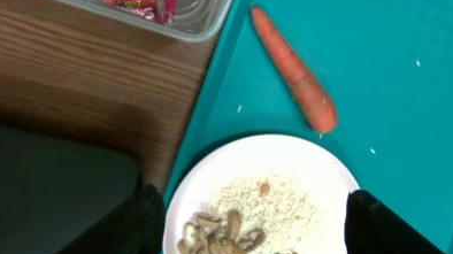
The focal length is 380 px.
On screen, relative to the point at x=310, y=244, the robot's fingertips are higher.
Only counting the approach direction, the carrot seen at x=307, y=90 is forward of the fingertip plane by 22 cm.
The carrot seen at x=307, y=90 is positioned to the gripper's right.
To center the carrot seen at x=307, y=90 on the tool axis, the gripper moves 5 cm right and 9 cm down.
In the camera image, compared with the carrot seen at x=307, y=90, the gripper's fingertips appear lower.
